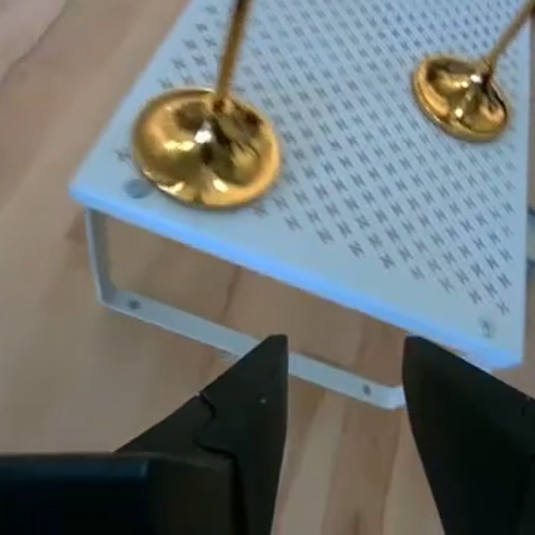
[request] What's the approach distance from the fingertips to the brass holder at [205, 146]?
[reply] Close to 116 millimetres.
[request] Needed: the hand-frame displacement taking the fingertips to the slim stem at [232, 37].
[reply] It needs 36 millimetres left, 75 millimetres up and 92 millimetres forward.
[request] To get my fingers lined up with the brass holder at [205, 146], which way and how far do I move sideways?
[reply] Estimate: 53 millimetres left.
